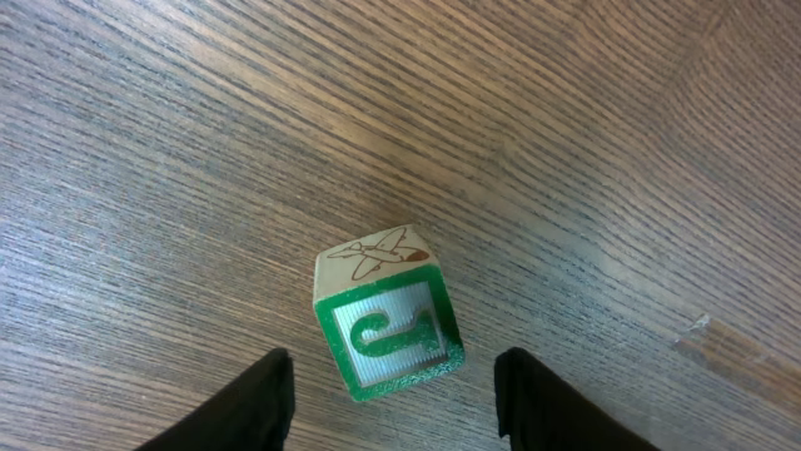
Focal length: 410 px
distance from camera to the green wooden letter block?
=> 0.091 metres.
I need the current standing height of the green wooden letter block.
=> 0.033 metres.
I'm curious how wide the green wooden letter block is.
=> 0.029 metres.
